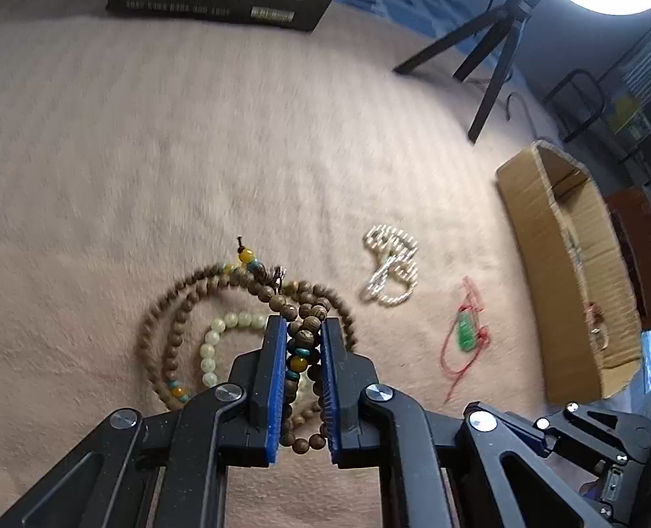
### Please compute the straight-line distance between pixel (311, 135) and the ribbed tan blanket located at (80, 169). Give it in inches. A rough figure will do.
7

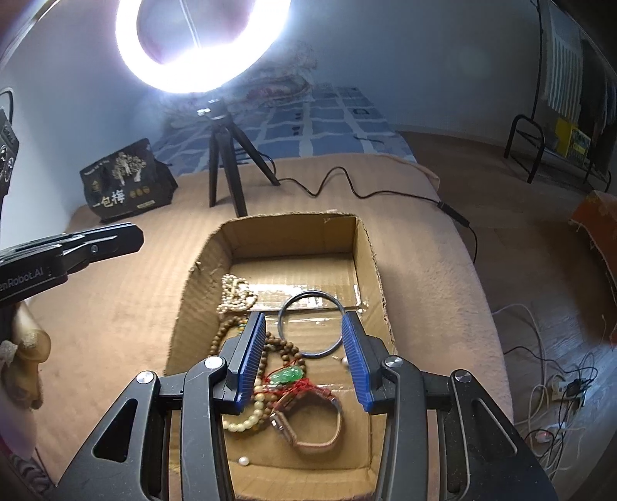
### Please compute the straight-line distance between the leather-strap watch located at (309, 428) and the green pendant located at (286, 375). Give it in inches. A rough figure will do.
2

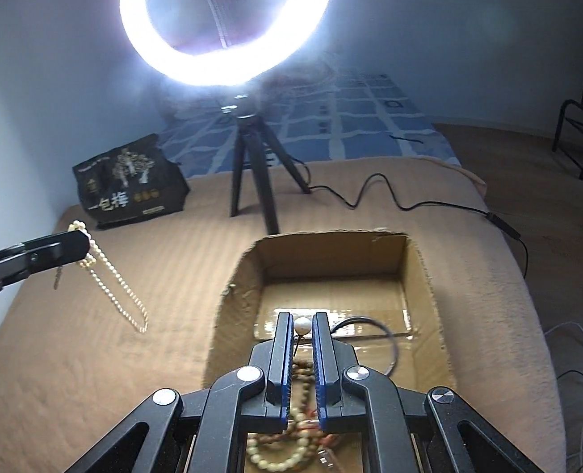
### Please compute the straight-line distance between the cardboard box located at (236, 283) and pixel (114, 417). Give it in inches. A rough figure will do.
9

